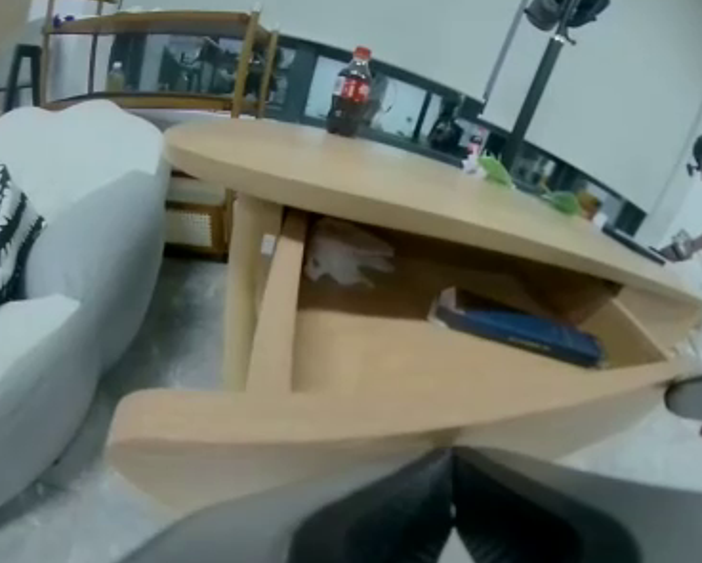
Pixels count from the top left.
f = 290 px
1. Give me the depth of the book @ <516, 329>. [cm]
22.5 centimetres.
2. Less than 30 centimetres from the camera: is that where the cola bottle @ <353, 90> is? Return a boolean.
False
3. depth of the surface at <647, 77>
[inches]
37.0 inches.
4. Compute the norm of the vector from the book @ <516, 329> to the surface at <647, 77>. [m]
2.180 metres.
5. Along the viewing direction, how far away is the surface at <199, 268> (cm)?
86.8 centimetres.
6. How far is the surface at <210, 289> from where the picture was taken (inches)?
31.4 inches.
